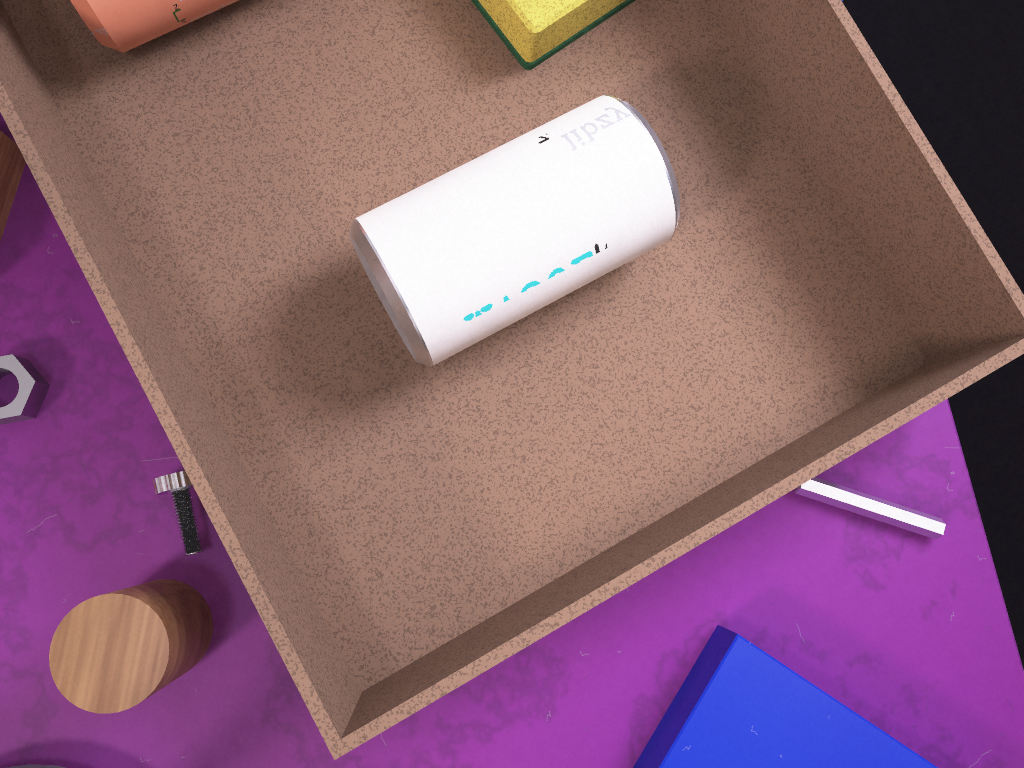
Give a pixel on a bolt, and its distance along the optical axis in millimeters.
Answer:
(182, 507), 350 millimeters

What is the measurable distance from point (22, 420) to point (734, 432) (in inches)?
12.09

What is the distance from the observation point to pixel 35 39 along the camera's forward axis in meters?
0.382

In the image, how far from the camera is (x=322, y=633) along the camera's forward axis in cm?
34.1

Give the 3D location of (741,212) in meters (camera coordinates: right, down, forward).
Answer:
(0.106, -0.079, 0.396)

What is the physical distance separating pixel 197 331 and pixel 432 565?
0.143 m

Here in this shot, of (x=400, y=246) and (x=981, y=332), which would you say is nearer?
(x=400, y=246)

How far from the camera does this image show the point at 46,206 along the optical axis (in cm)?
37.6

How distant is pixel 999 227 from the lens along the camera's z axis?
0.726m

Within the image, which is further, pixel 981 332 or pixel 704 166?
pixel 704 166

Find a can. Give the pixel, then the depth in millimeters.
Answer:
(518, 227), 320 millimeters

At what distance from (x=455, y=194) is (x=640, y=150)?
0.073 metres

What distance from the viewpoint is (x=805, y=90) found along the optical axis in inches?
14.78

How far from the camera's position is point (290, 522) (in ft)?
1.189

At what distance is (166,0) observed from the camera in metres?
0.349

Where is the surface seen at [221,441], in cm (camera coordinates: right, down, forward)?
(-11.8, 2.3, 34.6)

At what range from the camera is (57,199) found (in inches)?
11.86

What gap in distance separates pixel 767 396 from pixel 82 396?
0.299m

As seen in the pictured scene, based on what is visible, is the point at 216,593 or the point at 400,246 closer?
the point at 400,246
